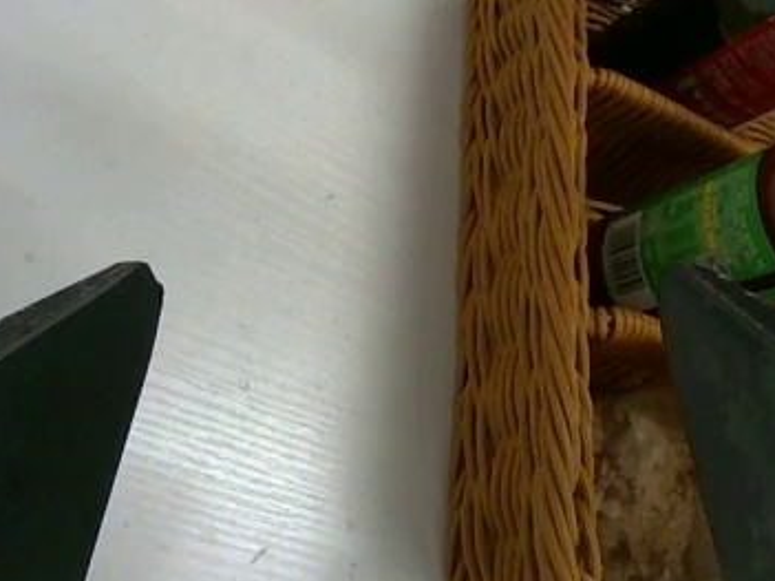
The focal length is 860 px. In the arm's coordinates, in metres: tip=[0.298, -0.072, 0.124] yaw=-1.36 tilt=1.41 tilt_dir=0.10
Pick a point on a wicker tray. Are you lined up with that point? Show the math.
Wicker tray: at (519, 484)
Going straight down, the gripper lands at: (173, 412)
Offset right in the picture: about 0.087 m
Offset up in the picture: about -0.015 m
Picture right, in the arm's axes = (cos(yaw), sin(yaw)) = (cos(-1.36), sin(-1.36)) = (0.209, -0.978)
Picture up, in the arm's axes = (-sin(yaw), cos(yaw)) = (0.978, 0.209)
Move = offset right * picture right + offset up * picture up = 0.087 * (0.209, -0.978) + (-0.015) * (0.978, 0.209) = (0.004, -0.088) m
Goal = tip + move = (0.298, -0.072) + (0.004, -0.088) = (0.302, -0.160) m
Distance to move = sqrt(0.004^2 + (-0.088)^2) = 0.088 m
Lined up (within 0.02 m)? 0.088 >= 0.02, so no
